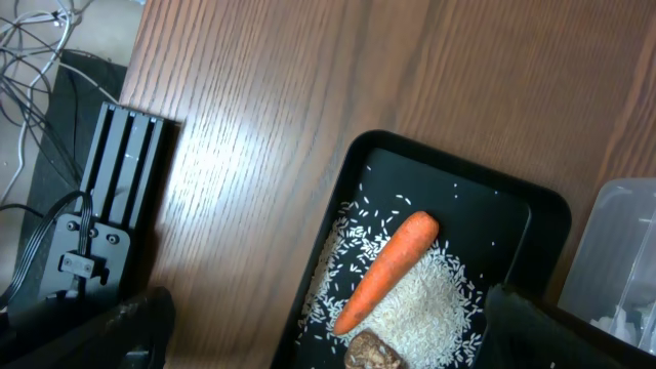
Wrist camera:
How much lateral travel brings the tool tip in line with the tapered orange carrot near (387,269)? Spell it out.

right by forty-nine millimetres

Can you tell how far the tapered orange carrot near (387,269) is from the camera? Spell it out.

two hundred eighty-three millimetres

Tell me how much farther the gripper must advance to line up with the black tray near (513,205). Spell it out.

one hundred eighty-nine millimetres

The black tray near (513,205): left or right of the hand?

right

